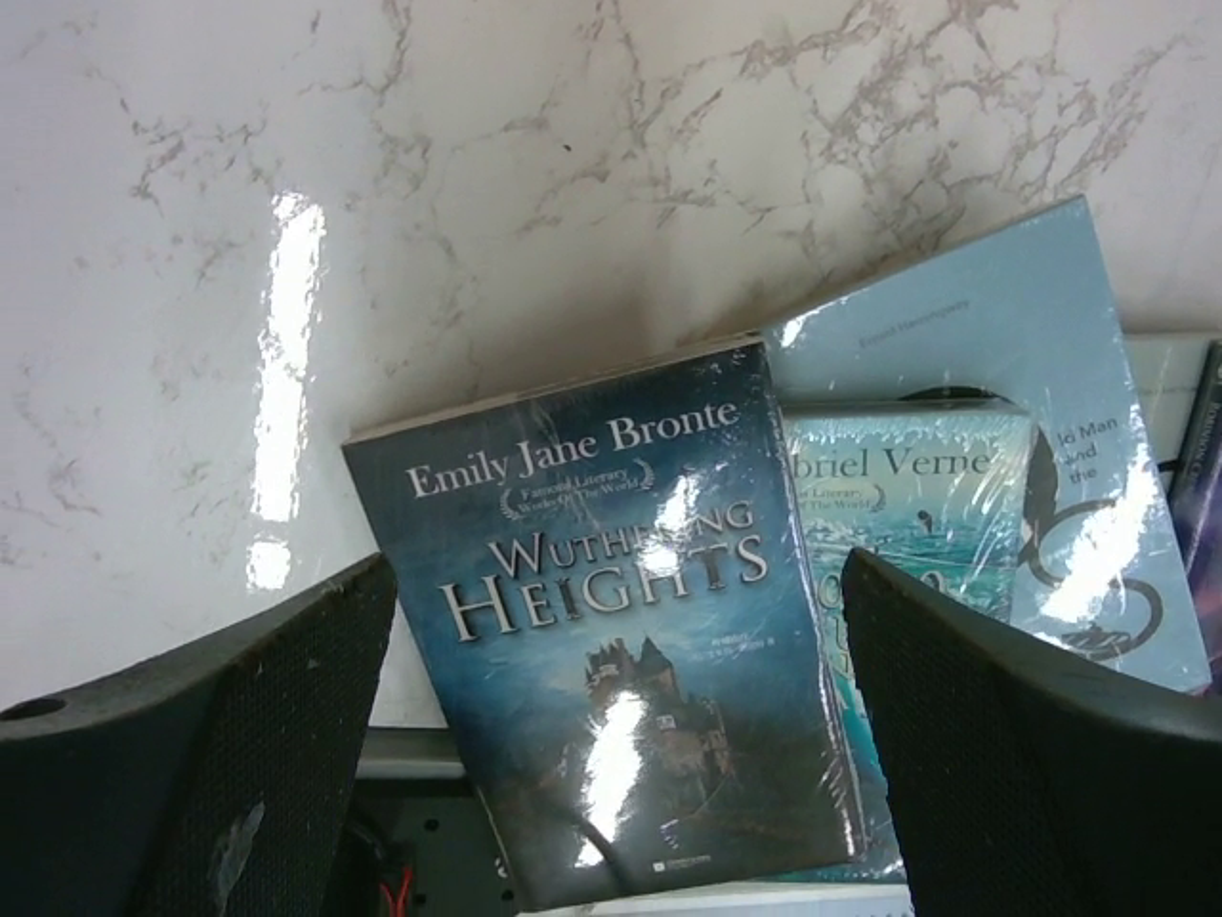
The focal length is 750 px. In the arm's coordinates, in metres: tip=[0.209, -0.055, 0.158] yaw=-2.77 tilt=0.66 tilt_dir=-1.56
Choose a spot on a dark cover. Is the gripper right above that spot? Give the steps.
Dark cover: at (1194, 497)
Going straight down, the gripper lands at: (530, 431)
Offset right in the image ≈ 0.303 m
Offset up in the image ≈ -0.052 m
Image right, in the arm's axes = (cos(yaw), sin(yaw)) = (cos(-2.77), sin(-2.77)) = (-0.932, -0.363)
Image up, in the arm's axes = (-sin(yaw), cos(yaw)) = (0.363, -0.932)
Move = offset right * image right + offset up * image up = 0.303 * (-0.932, -0.363) + (-0.052) * (0.363, -0.932) = (-0.301, -0.062) m
New position = tip + move = (0.209, -0.055) + (-0.301, -0.062) = (-0.092, -0.117) m
Distance to move = sqrt((-0.301)^2 + (-0.062)^2) = 0.307 m
Lined up (within 0.02 m)? 0.307 >= 0.02, so no
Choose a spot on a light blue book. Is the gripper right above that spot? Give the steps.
Light blue book: at (919, 486)
Going straight down, the gripper lands at: (530, 431)
Offset right in the image ≈ 0.139 m
Offset up in the image ≈ -0.026 m
Image right, in the arm's axes = (cos(yaw), sin(yaw)) = (cos(-2.77), sin(-2.77)) = (-0.932, -0.363)
Image up, in the arm's axes = (-sin(yaw), cos(yaw)) = (0.363, -0.932)
Move = offset right * image right + offset up * image up = 0.139 * (-0.932, -0.363) + (-0.026) * (0.363, -0.932) = (-0.139, -0.026) m
New position = tip + move = (0.209, -0.055) + (-0.139, -0.026) = (0.070, -0.081) m
Distance to move = sqrt((-0.139)^2 + (-0.026)^2) = 0.141 m
Lined up (within 0.02 m)? 0.141 >= 0.02, so no
